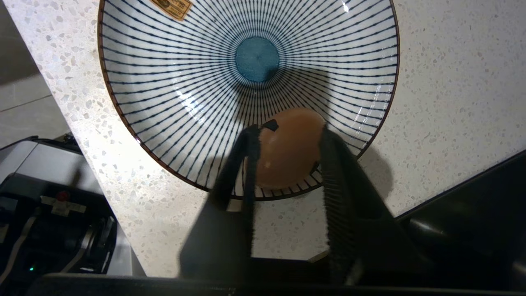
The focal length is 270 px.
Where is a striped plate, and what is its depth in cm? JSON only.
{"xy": [258, 58], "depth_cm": 18.0}
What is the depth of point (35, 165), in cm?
63.8
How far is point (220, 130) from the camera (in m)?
0.179
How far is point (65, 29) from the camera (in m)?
0.161
